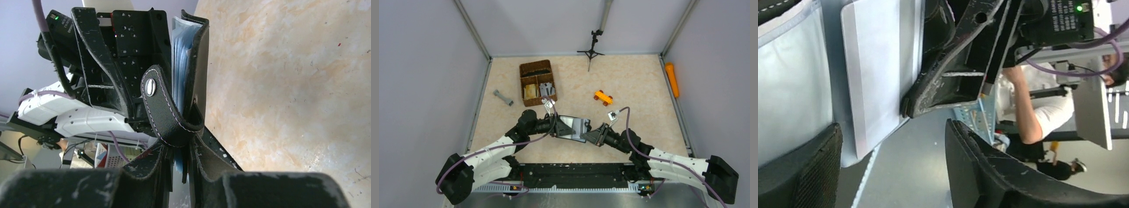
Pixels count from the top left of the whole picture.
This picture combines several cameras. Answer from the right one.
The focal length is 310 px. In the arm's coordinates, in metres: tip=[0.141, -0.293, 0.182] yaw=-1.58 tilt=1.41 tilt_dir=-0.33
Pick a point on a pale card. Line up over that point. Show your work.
Pale card: at (882, 51)
Where the gripper would land: (872, 130)
Gap right in the image ≈ -0.020 m, ignoring height (the point only appears right of the landing spot because of the viewpoint)
Gap up in the image ≈ 0.031 m
Image right, in the arm's axes = (cos(yaw), sin(yaw)) = (cos(-1.58), sin(-1.58)) = (-0.009, -1.000)
Image up, in the arm's axes = (-sin(yaw), cos(yaw)) = (1.000, -0.009)
Move = gap right * image right + gap up * image up = -0.020 * (-0.009, -1.000) + 0.031 * (1.000, -0.009) = (0.031, 0.020) m
Goal = tip + move = (0.141, -0.293) + (0.031, 0.020) = (0.172, -0.273) m
Distance to move = sqrt(0.031^2 + 0.020^2) = 0.037 m
Lined up already (within 0.02 m)? 0.037 >= 0.02, so no
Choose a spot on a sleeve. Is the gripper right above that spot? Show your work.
Sleeve: at (767, 95)
Where the gripper would land: (872, 130)
Gap right in the image ≈ -0.068 m
Gap up in the image ≈ -0.002 m
Image right, in the arm's axes = (cos(yaw), sin(yaw)) = (cos(-1.58), sin(-1.58)) = (-0.009, -1.000)
Image up, in the arm's axes = (-sin(yaw), cos(yaw)) = (1.000, -0.009)
Move = gap right * image right + gap up * image up = -0.068 * (-0.009, -1.000) + (-0.002) * (1.000, -0.009) = (-0.001, 0.068) m
Goal = tip + move = (0.141, -0.293) + (-0.001, 0.068) = (0.140, -0.225) m
Distance to move = sqrt((-0.001)^2 + 0.068^2) = 0.068 m
Lined up (within 0.02 m)? 0.068 >= 0.02, so no
